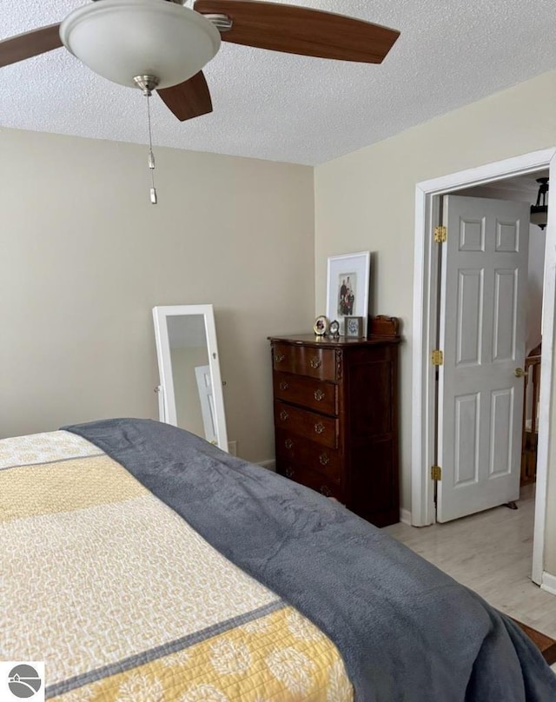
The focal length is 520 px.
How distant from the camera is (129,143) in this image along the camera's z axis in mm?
3217

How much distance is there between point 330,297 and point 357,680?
3.07 meters

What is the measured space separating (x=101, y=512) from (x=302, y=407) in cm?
211

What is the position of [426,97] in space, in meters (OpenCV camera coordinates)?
(0.74, -1.26, 2.59)

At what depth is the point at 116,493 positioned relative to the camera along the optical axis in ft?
5.03

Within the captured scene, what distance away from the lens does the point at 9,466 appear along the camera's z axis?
179cm

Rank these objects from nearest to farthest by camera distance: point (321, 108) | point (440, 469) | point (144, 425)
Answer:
point (144, 425)
point (321, 108)
point (440, 469)

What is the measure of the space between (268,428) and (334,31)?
2.93m

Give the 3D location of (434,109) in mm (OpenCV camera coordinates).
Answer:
(833, -1280, 2764)

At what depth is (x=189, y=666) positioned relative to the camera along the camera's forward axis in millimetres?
810

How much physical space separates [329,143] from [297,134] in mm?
300

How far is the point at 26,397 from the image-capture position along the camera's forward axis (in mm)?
3027

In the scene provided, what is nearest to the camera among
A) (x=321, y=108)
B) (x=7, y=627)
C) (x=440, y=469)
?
(x=7, y=627)

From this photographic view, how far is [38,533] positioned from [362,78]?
2.19m

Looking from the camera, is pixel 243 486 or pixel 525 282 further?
pixel 525 282

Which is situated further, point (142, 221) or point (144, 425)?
point (142, 221)

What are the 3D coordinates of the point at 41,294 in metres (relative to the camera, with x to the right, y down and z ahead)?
(-1.38, -0.33, 3.04)

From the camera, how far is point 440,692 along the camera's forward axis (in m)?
0.95

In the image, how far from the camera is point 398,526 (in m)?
3.24

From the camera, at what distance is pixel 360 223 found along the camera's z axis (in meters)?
3.54

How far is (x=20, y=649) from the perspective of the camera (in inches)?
33.3

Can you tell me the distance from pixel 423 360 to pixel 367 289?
0.62 metres

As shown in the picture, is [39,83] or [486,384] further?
[486,384]
